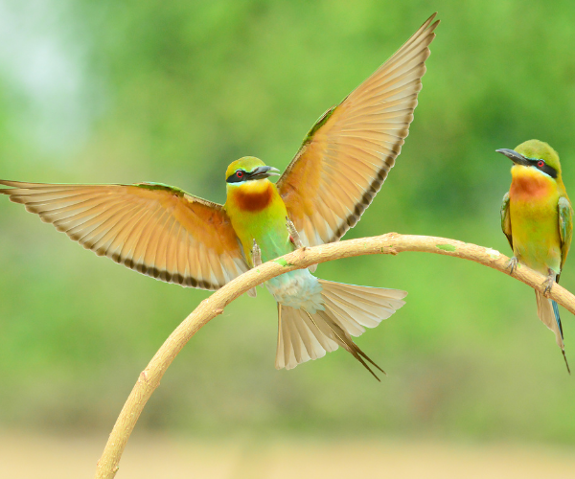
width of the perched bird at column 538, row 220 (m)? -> About 0.04 m.
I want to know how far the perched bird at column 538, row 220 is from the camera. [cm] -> About 54 cm.
